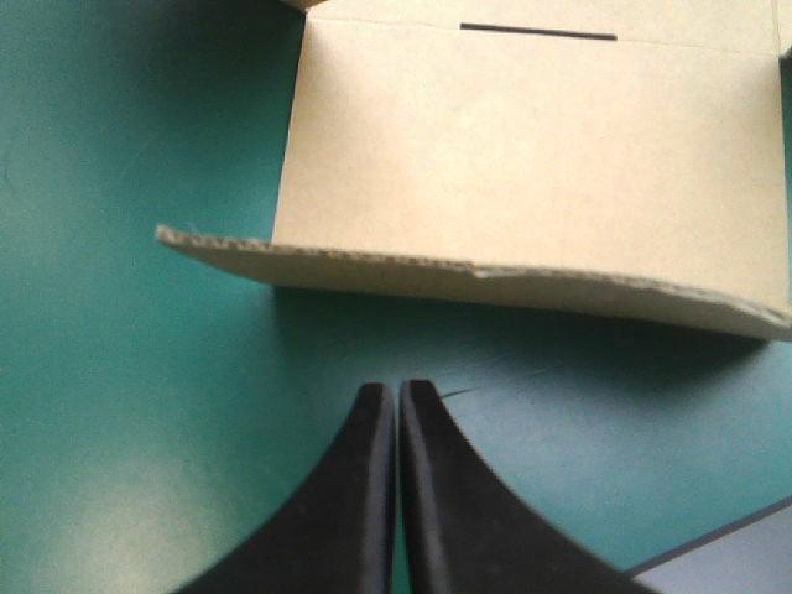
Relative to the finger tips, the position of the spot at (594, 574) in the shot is lower.
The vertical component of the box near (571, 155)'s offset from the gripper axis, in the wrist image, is 1.2 inches up.
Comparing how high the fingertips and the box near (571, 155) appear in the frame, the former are lower.
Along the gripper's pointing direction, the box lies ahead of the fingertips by 4.7 inches.
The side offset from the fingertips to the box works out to 2.5 inches to the right.
